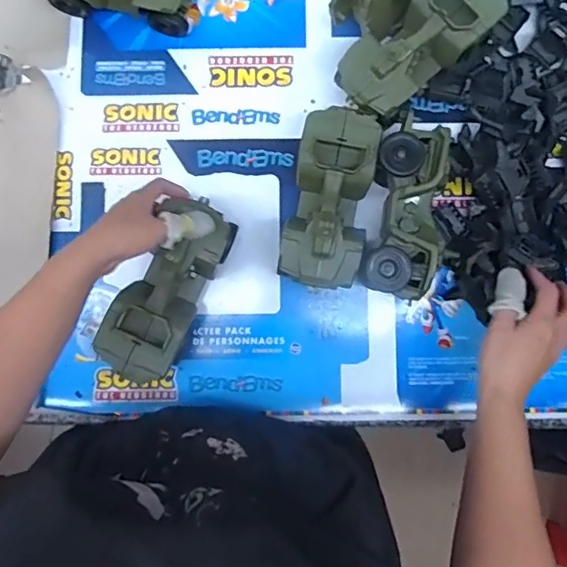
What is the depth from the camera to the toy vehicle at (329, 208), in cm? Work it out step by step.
Opposite edges: (347, 106), (316, 287)
Real span parallel to the image plane ≈ 19.0 cm
Span in pixels = √((347 − 316)² + (287 − 106)²) = 184 px
Focal length ≈ 530 px
Distance = focal length × real span ÷ span in pixels = 530 × 19.0 ÷ 184 = 54.7 cm
